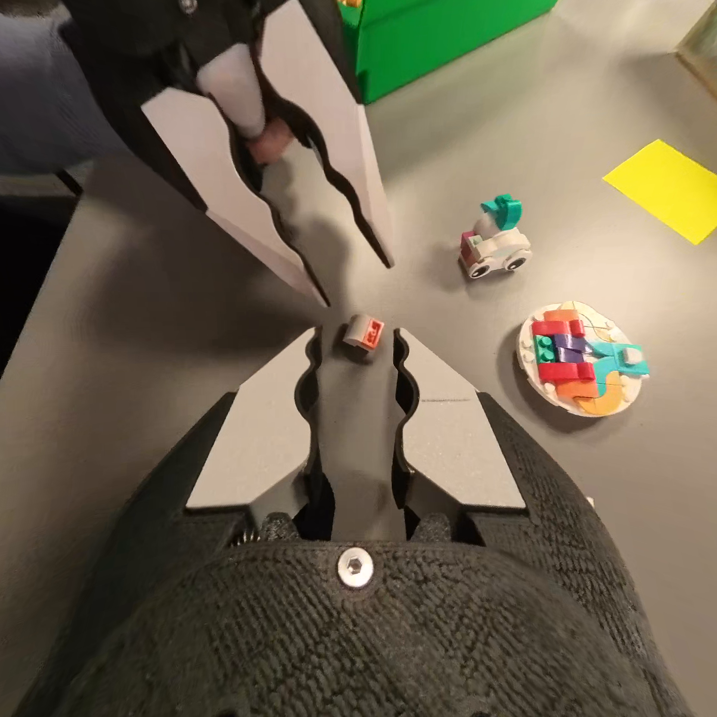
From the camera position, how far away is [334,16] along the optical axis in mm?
112

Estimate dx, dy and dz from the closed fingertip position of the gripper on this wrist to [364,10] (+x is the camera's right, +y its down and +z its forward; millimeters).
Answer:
(4, -194, 26)

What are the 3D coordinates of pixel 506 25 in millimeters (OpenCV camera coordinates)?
(138, -310, 280)

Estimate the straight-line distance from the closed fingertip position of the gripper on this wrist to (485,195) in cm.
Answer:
14.8

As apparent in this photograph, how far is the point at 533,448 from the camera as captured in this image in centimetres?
7.5

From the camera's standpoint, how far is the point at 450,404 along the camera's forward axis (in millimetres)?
89

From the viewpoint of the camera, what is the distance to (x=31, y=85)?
7.04 inches

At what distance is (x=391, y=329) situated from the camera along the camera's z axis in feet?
0.559

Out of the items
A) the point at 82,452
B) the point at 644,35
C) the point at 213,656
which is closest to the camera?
the point at 213,656

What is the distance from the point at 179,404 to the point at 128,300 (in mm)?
71

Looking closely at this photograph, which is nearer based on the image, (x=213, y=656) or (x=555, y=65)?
(x=213, y=656)

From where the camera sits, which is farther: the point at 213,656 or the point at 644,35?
the point at 644,35

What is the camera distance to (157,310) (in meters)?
0.167

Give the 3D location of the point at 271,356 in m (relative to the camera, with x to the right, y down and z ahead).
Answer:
(-0.047, -0.001, 0.161)

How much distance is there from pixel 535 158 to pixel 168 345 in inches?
11.23

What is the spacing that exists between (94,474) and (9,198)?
0.362m

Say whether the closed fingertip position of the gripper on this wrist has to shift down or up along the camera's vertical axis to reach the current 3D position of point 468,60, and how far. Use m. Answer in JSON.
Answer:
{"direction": "up", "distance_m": 0.255}

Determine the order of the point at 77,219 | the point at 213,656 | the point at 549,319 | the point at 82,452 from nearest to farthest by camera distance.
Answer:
1. the point at 213,656
2. the point at 82,452
3. the point at 549,319
4. the point at 77,219

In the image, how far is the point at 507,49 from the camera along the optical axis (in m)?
0.282

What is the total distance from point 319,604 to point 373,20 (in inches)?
11.29

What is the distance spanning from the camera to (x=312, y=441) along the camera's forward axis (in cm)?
7.8

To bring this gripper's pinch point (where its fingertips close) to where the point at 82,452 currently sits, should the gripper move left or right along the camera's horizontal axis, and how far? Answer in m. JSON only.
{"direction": "left", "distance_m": 0.127}

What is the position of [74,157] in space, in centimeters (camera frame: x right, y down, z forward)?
(-20.1, -14.2, 21.3)

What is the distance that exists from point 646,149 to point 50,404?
0.433 m

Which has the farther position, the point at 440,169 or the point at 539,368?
the point at 440,169

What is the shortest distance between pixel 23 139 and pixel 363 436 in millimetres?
294

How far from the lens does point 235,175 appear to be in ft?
0.401
